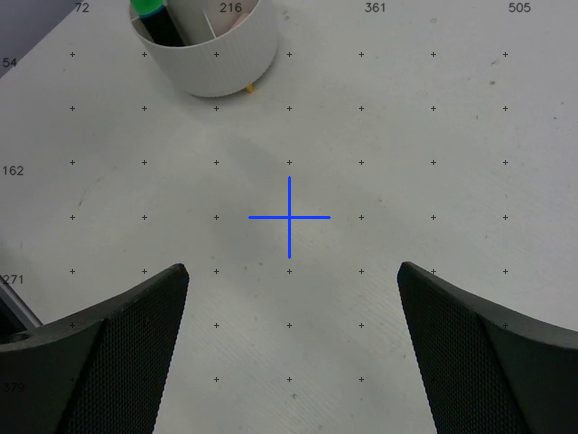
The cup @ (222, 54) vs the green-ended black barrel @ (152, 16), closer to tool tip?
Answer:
The cup
